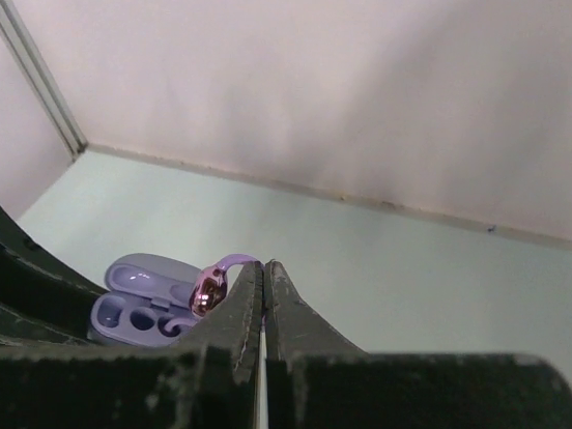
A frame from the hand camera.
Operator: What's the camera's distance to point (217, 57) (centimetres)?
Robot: That's 60.9cm.
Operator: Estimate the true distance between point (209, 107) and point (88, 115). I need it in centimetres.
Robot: 28.6cm or so.
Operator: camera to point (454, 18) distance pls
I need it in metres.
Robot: Around 0.464m.
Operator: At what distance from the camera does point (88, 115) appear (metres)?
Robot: It's 0.816m away.
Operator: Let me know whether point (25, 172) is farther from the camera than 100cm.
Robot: no
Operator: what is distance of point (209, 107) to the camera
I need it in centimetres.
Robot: Maybe 68.2cm.
